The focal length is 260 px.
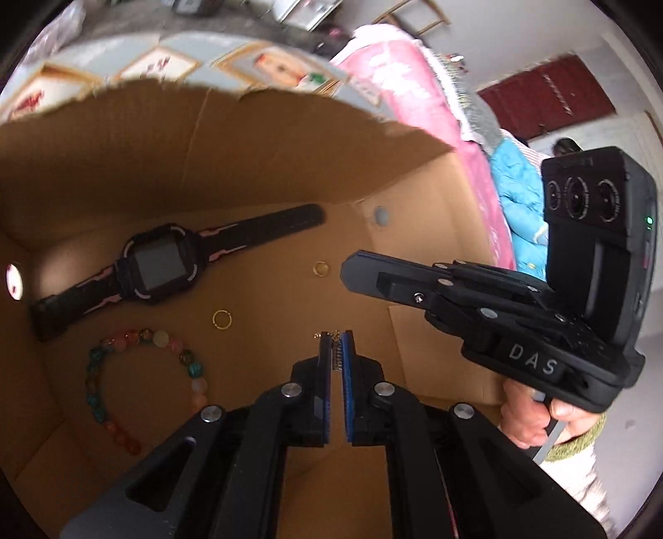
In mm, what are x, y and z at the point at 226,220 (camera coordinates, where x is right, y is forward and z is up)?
(-72, 162, 41)

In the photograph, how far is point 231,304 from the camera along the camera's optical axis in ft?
0.51

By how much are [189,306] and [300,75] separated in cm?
28.4

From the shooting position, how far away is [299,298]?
18.8 centimetres

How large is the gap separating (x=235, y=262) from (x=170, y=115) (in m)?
0.11

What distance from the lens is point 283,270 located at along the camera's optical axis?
184mm

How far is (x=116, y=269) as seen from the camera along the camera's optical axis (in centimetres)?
10.7

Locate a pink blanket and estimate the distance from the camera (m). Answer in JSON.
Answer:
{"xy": [406, 83], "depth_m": 0.377}

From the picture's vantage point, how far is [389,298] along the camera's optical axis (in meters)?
0.12

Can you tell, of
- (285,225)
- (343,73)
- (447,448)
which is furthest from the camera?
(343,73)

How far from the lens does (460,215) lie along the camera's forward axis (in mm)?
171

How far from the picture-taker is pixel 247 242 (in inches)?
6.54

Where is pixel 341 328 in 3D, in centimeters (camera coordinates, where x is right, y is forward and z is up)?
(0.8, 20.6, -4.0)

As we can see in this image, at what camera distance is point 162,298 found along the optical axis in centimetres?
12.4

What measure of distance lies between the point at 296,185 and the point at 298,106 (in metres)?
0.08

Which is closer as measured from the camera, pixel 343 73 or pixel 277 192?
pixel 277 192

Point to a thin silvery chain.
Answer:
(336,353)

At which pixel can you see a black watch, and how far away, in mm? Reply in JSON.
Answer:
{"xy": [160, 268], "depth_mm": 121}

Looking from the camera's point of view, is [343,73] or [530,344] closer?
[530,344]

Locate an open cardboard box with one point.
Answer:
(124, 145)

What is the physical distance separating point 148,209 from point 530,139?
279.3 centimetres
